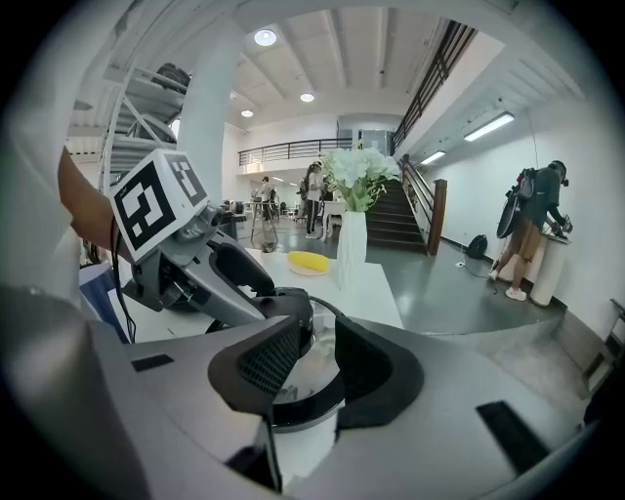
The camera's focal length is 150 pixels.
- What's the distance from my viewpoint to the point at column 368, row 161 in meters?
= 0.24
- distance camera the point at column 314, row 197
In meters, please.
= 2.76
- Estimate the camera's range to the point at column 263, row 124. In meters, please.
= 5.54
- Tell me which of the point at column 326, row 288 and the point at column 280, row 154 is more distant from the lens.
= point at column 280, row 154
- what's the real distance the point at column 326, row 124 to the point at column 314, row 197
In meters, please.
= 5.04
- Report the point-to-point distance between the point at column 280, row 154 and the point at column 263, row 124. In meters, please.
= 1.79
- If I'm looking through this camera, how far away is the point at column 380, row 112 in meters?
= 4.73
